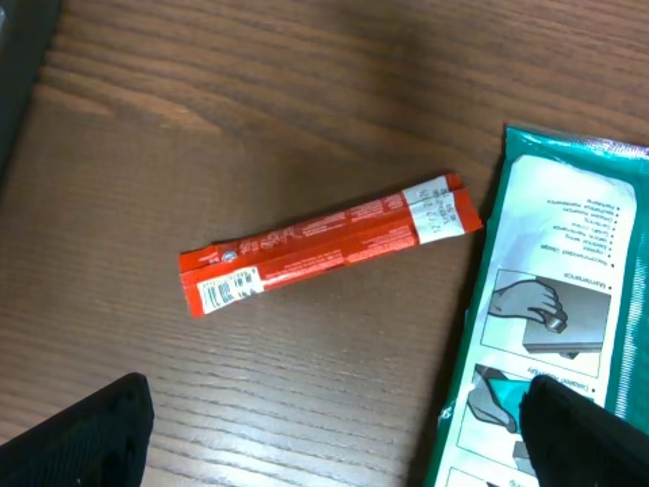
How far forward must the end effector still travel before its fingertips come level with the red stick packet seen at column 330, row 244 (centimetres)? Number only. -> 13.5
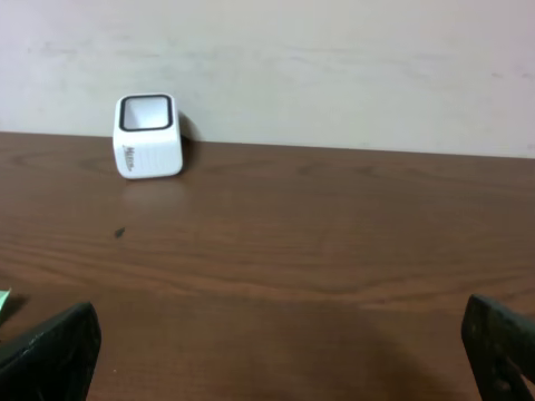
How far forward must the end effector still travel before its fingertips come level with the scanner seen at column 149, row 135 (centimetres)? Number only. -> 38.6
